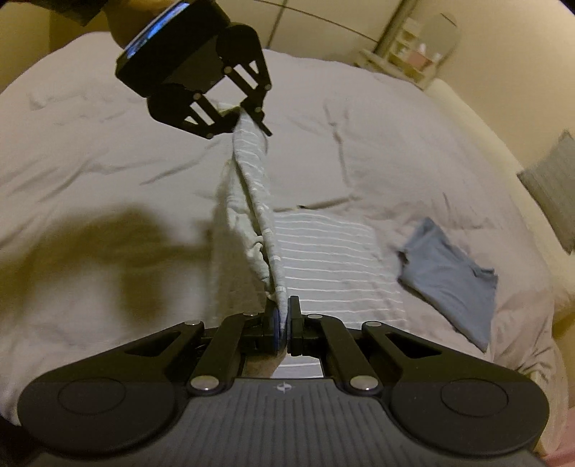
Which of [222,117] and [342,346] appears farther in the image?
[222,117]

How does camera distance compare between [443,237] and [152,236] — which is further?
[443,237]

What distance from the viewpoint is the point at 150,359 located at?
62 mm

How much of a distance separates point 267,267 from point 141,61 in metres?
0.194

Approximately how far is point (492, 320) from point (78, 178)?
0.906 metres

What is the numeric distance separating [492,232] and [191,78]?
849mm

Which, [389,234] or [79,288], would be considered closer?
[79,288]

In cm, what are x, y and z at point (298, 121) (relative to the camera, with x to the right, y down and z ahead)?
(2.0, -35.2, 69.3)

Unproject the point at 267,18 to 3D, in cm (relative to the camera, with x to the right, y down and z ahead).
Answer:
(-15.8, -153.6, 130.4)

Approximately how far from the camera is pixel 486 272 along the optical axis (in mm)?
543

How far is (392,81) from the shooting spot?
1096mm

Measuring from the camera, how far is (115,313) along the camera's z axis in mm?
271

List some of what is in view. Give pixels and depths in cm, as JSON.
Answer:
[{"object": "bed cover", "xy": [108, 126], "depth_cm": 44.9}]

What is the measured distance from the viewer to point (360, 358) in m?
0.068

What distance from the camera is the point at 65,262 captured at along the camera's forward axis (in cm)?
27.7

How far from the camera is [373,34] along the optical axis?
145.2 cm

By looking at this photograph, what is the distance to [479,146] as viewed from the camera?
95.4cm

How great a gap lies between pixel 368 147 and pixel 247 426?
0.727 m
